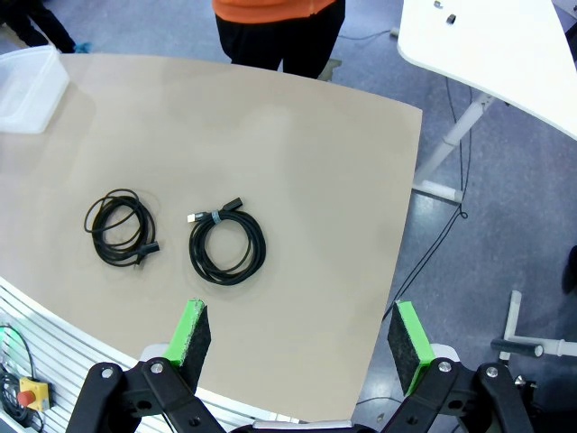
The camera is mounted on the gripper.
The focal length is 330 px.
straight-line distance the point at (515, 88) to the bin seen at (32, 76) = 128 cm
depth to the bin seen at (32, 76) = 64 cm
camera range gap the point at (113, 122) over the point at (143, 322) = 10 cm
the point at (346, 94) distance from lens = 60 cm
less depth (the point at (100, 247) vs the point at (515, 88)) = the point at (100, 247)
